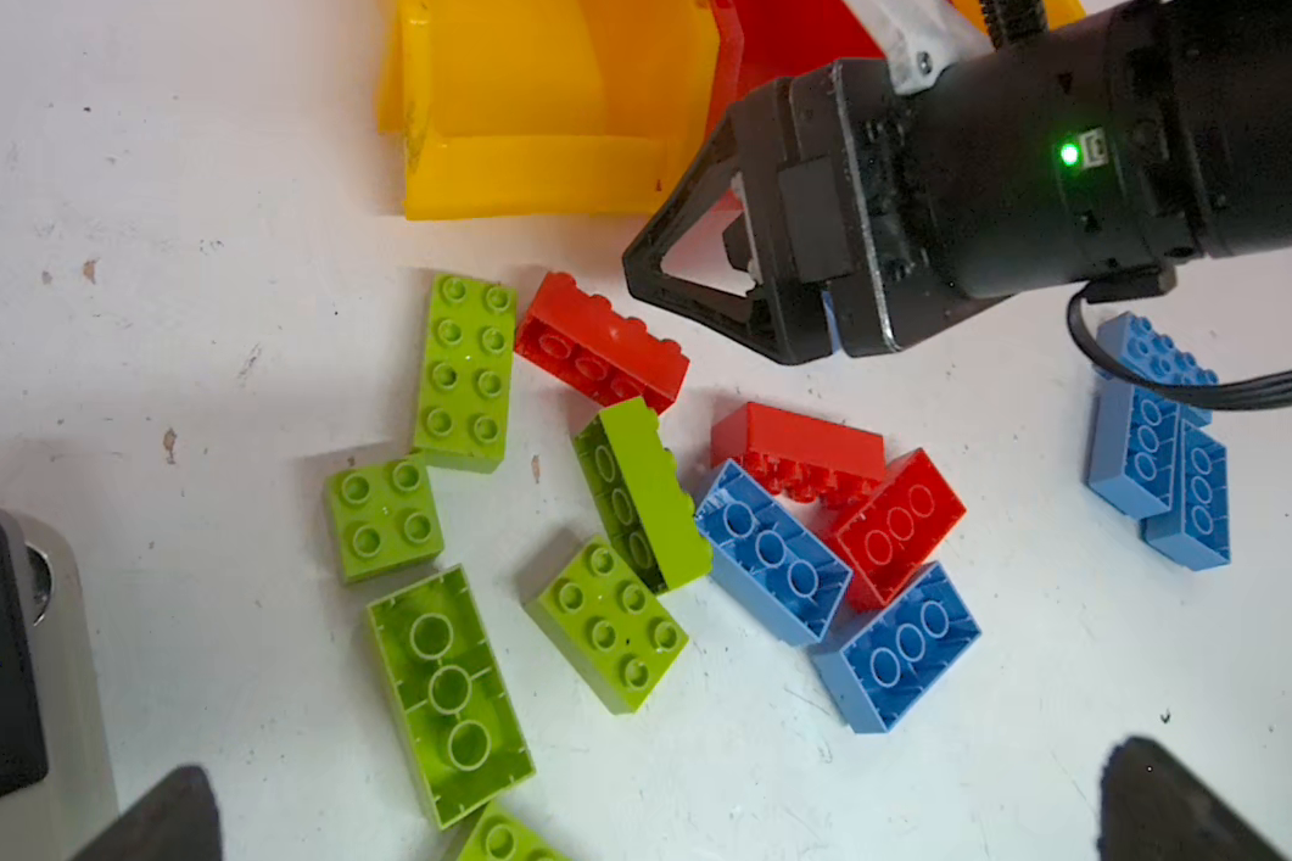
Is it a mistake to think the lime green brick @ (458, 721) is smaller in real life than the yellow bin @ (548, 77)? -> No.
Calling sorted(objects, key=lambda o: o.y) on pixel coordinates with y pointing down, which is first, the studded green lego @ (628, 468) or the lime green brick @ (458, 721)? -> The studded green lego.
